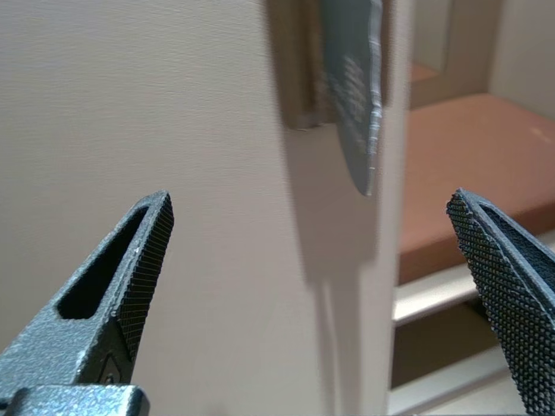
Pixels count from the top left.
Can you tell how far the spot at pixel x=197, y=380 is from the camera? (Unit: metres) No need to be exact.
Around 0.38 metres.
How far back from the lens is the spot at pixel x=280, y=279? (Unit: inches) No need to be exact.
Around 14 inches.
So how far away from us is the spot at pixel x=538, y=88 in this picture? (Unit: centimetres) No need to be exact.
Around 90 centimetres.
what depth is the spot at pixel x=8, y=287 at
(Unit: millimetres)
Around 263 millimetres.
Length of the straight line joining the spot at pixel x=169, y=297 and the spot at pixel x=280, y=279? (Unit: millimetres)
Around 98 millimetres.
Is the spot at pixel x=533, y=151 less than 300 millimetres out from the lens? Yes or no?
No.
